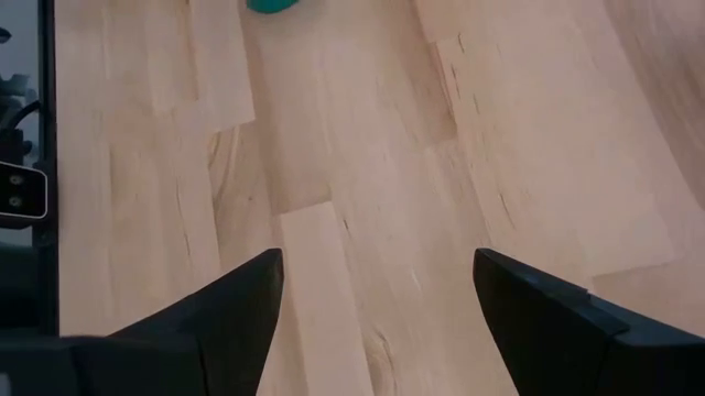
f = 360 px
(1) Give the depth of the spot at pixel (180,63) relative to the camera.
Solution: 12.1 inches
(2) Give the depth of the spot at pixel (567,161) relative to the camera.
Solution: 8.6 inches
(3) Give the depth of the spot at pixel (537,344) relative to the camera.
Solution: 3.1 inches
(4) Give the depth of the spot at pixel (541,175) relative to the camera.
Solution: 8.7 inches
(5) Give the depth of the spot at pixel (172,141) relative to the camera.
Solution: 11.5 inches
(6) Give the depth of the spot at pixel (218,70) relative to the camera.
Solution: 11.6 inches
